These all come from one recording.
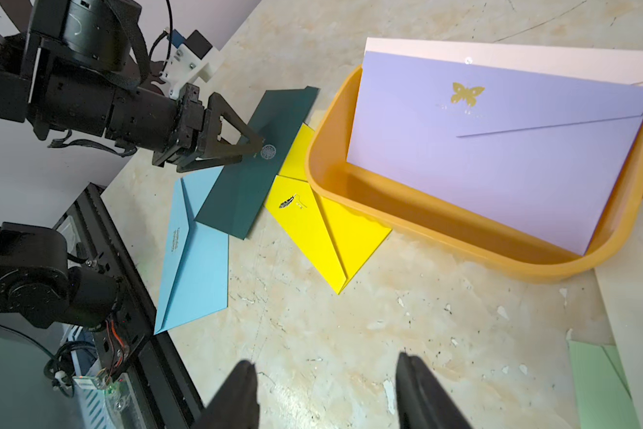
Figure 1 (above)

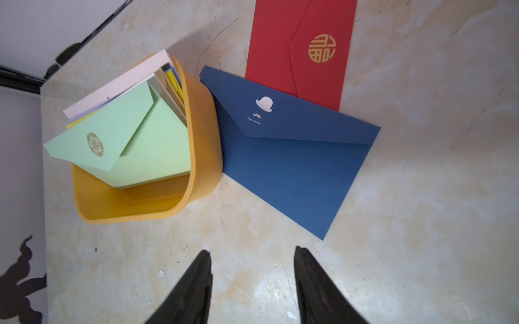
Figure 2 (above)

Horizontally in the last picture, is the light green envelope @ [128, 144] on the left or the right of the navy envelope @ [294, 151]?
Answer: left
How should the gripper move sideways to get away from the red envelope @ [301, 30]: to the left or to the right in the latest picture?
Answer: left
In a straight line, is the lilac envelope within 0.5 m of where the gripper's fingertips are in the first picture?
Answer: yes
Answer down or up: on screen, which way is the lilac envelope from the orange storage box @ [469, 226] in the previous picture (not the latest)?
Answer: up
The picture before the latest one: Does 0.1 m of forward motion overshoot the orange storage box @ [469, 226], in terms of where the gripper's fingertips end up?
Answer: no
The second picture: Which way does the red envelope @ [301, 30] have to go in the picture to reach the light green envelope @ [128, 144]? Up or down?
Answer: down
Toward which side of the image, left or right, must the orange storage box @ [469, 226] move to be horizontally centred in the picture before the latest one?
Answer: left
